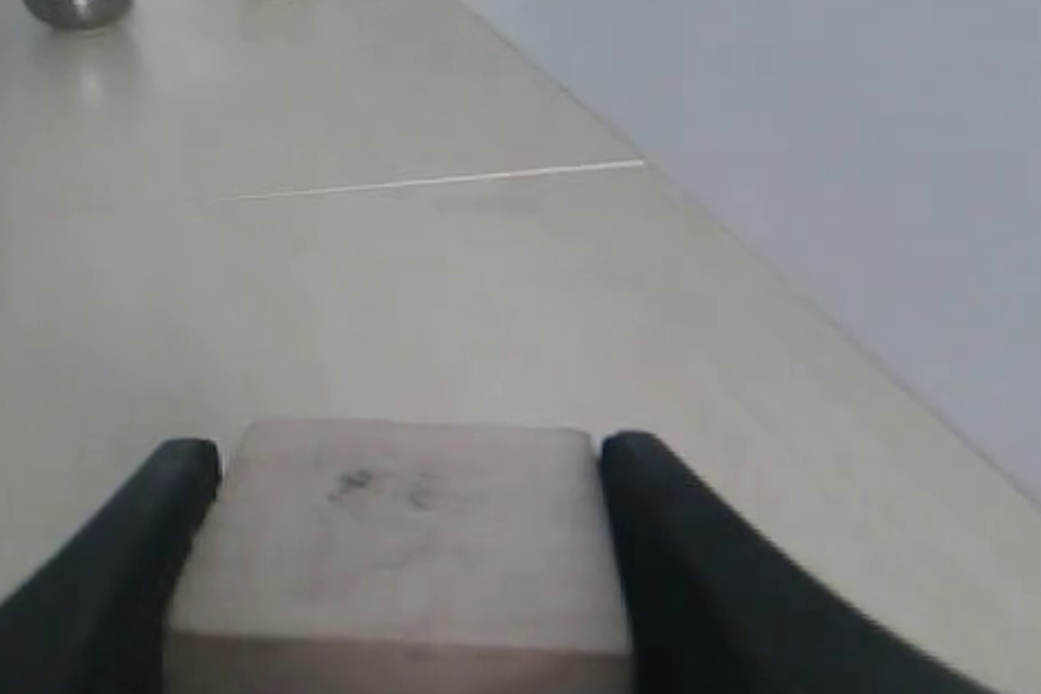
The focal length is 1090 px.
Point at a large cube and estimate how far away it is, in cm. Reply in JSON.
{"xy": [401, 617], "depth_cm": 9.6}
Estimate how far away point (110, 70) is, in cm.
112.4
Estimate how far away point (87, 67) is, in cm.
113.1
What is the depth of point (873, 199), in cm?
63.5
